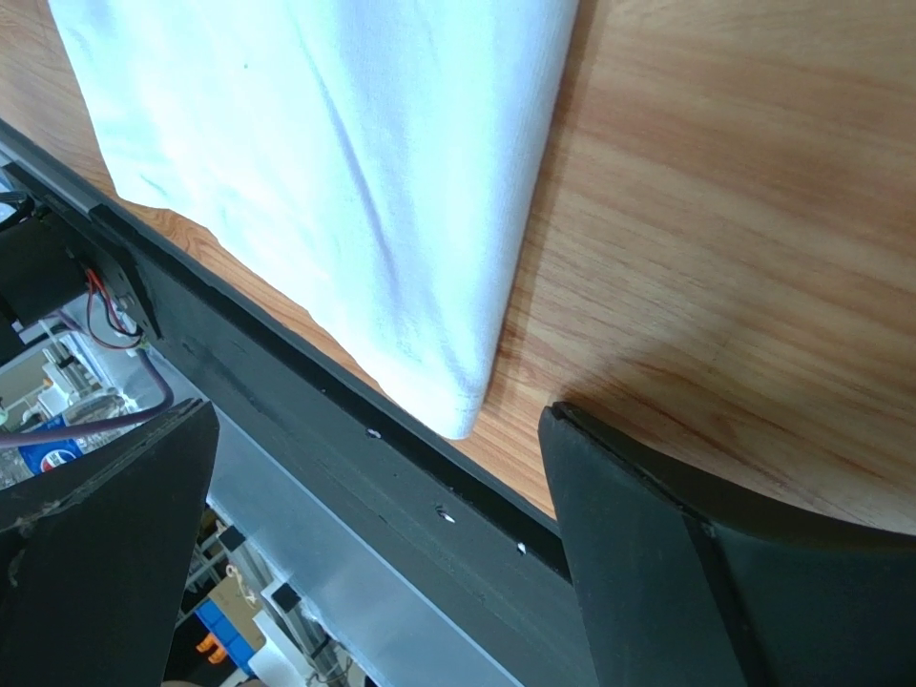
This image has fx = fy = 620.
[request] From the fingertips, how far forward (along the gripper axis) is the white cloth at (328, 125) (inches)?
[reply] 1.9
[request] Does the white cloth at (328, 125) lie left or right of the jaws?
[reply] left
